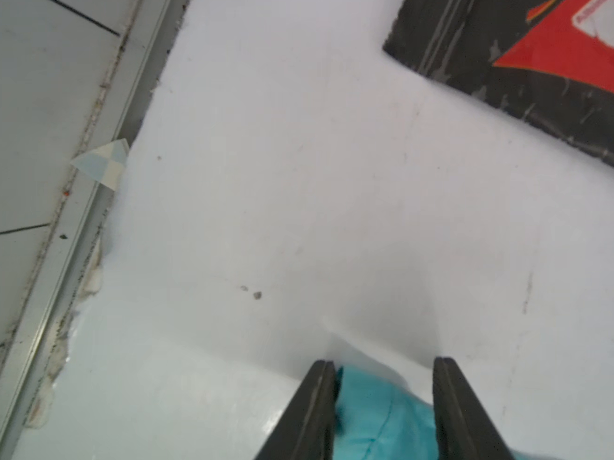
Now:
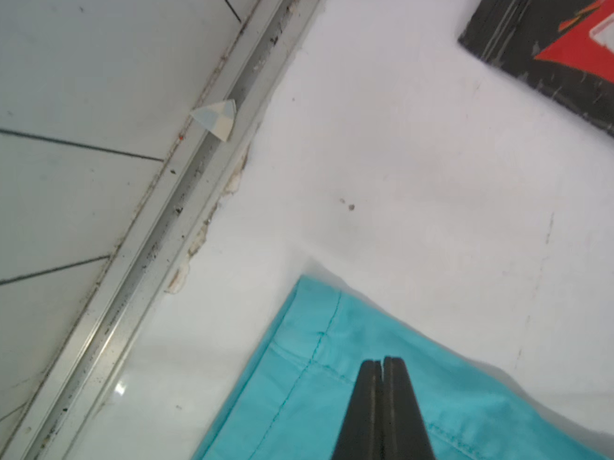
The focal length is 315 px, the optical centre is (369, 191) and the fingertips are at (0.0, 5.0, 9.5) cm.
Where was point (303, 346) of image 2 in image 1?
out of view
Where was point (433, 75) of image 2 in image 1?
[352, 101]
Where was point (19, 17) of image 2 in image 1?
out of view
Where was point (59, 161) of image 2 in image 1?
out of view
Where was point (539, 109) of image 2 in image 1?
[506, 134]
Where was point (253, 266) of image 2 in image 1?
[134, 385]
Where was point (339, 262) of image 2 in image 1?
[247, 369]
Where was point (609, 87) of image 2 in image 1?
[603, 98]
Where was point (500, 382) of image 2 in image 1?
out of view
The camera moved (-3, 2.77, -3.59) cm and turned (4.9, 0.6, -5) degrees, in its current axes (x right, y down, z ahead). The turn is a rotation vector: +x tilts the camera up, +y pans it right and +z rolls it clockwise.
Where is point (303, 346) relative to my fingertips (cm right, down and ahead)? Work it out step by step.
Same point in image 1: out of view, so can't triangulate
Depth by eye: about 12.4 cm
Right of the camera: about -2.6 cm
Down from the camera: about 5.7 cm
Offset = (right, down, depth) - fingertips = (-2.6, 5.7, 12.4) - (0.0, 5.0, 9.5) = (-2.6, 0.7, 2.9) cm
Between the fingers? no
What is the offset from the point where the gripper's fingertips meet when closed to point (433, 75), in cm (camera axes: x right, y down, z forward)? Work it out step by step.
Same point in image 1: (352, 101)
Lens distortion: small
Corrected for the turn = (352, 101) rotated by (-4.9, -0.6, 5) degrees = (356, 128)
Shift in x = 356 - 433 = -77 px
Pixels from centre = 356 - 369 = -13 px
Depth = (focal length * move right - pixels from centre * move ahead) / shift = (315 * (-3) - (-13) * (-3.59)) / (-77) = (-945 - 46.67) / (-77) = -991.67 / (-77) = 12.9 cm
Right of the camera: about 2.6 cm
Down from the camera: about -4.5 cm
Offset = (right, down, depth) - fingertips = (2.6, -4.5, 12.9) - (0.0, 5.0, 9.5) = (2.6, -9.5, 3.4) cm
Between the fingers? no
